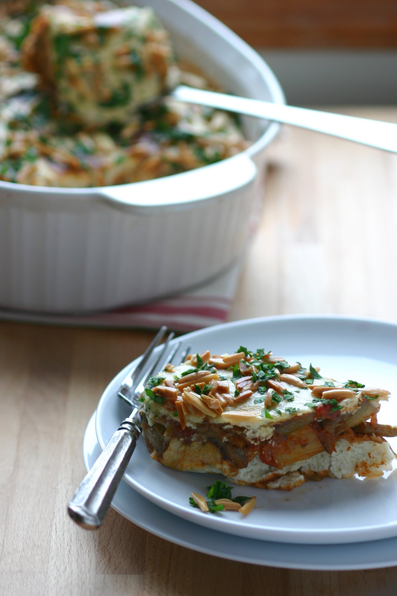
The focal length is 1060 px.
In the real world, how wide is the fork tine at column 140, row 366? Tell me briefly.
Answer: Roughly 4 mm.
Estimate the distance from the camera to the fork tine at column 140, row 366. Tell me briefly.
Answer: I'd say 618 mm.
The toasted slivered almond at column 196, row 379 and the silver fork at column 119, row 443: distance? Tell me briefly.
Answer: approx 54 mm
